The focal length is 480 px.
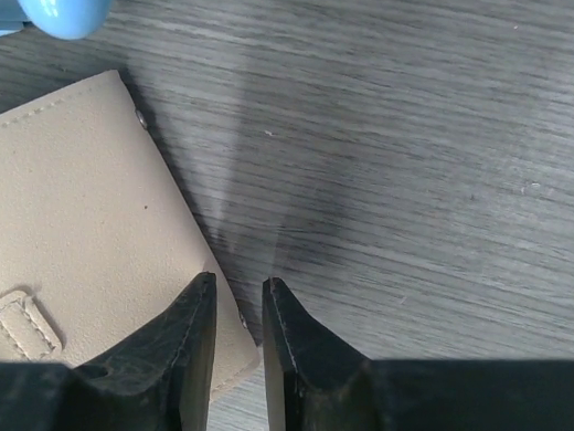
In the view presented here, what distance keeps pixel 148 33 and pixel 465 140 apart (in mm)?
94

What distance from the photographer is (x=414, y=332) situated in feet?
0.510

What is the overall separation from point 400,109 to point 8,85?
12.3 cm

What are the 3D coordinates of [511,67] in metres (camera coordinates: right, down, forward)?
(0.056, -0.037, 0.126)

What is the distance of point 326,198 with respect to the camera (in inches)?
5.72

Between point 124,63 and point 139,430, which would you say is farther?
point 124,63

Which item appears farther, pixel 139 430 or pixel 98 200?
pixel 98 200

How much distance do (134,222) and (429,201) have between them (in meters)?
0.085

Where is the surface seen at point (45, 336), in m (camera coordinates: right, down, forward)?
(-0.065, 0.033, 0.122)

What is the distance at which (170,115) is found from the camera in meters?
0.144

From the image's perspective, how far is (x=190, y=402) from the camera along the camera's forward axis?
0.297 feet

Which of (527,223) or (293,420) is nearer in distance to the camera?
(293,420)

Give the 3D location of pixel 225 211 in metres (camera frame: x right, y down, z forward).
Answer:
(-0.020, -0.001, 0.152)

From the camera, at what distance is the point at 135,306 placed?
136 mm

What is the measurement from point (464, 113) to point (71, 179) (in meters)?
0.107

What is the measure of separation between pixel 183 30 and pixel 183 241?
6.1cm

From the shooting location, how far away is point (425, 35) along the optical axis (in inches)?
4.96

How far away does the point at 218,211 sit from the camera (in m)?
0.152

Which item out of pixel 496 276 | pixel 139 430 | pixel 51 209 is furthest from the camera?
pixel 496 276

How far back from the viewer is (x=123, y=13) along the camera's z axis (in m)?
0.136

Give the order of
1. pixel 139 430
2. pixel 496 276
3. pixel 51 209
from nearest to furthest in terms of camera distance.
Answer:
1. pixel 139 430
2. pixel 51 209
3. pixel 496 276

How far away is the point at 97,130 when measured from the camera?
5.12 inches

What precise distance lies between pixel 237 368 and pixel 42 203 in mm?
83
